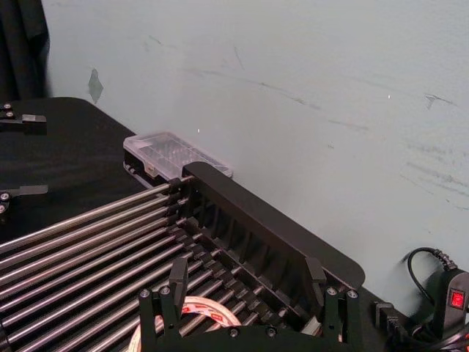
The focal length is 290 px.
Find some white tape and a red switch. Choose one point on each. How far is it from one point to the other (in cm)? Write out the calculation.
White tape: pixel (212, 312), depth ~ 25.5 cm
Red switch: pixel (453, 301), depth ~ 24.5 cm
Difference across the image ~ 20.8 cm
Depth difference = 25.5 - 24.5 = 1.0 cm
Straight-line distance = sqrt(difference across the image**2 + depth difference**2) = sqrt(20.8**2 + 1.0**2) = 20.8 cm
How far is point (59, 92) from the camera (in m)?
0.824
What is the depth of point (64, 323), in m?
0.235
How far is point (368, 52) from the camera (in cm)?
26.5
